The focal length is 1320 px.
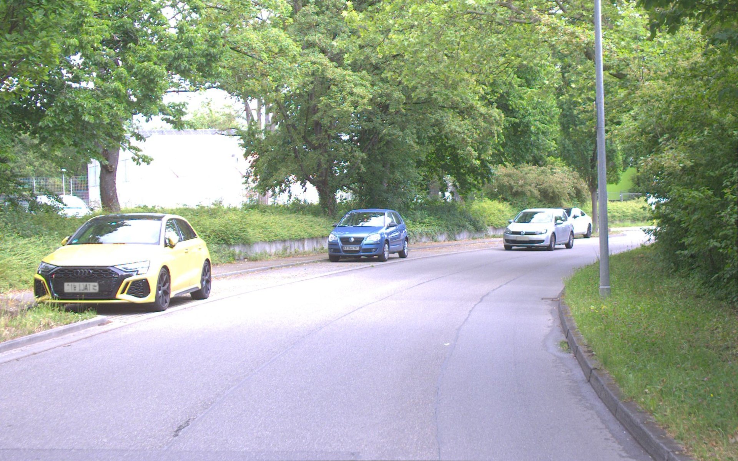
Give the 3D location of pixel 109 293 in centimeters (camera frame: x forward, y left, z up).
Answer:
(1850, 361, -94)

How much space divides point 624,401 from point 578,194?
58.9m

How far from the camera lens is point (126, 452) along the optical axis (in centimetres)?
834

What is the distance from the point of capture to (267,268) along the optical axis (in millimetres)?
31391

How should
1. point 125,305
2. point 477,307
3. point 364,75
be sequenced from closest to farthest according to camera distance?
point 125,305, point 477,307, point 364,75

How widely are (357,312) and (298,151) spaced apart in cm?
2553

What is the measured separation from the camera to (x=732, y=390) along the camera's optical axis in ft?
31.7

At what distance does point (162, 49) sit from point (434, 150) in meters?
22.0

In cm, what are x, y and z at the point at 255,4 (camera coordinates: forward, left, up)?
(3560, 300, 596)

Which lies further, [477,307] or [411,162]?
[411,162]

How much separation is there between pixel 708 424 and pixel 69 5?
914 cm

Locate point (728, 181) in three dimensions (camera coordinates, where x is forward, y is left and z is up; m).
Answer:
(19.86, -5.45, 0.67)

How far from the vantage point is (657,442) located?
27.3ft

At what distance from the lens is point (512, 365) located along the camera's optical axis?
13334 mm

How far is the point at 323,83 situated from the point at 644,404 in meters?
31.4

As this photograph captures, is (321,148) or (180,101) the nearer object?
(180,101)

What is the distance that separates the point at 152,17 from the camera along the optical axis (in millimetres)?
28693

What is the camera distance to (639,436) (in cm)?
898

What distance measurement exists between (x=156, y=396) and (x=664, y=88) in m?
11.7

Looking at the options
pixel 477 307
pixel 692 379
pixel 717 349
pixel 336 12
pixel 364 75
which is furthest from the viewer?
pixel 336 12

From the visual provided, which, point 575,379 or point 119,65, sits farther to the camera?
point 119,65

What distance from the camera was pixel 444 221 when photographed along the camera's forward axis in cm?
5318

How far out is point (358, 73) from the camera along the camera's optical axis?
40.6 m
